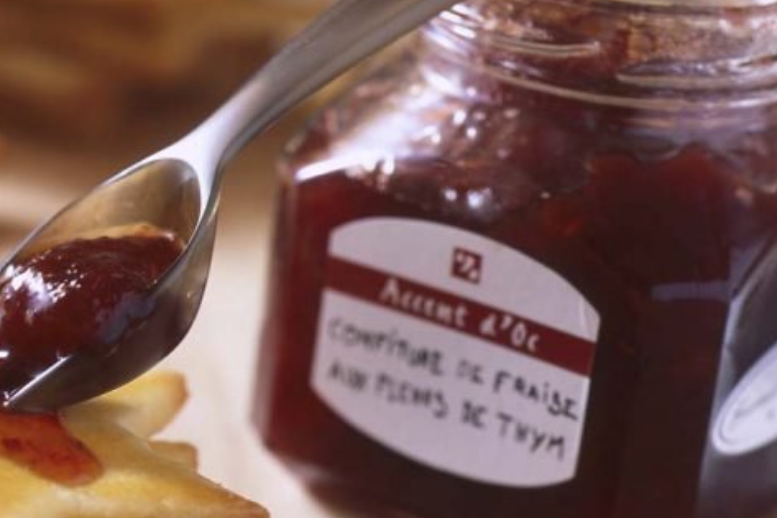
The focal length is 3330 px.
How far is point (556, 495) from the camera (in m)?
0.432
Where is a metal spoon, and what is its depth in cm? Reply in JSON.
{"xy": [219, 138], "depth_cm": 42.7}
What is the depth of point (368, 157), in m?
0.434
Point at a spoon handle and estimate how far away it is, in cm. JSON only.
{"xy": [367, 22], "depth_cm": 41.9}
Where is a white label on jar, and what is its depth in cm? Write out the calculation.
Pixel: (455, 351)
Endpoints: (327, 262), (580, 436)
Apparent size = √((580 − 327)² + (436 − 262)²) = 307 px
True size ≈ 4.0 cm
Distance = focal length × true size ÷ apparent size = 3330 × 4.0 ÷ 307 = 43.4 cm
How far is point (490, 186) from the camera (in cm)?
42.4
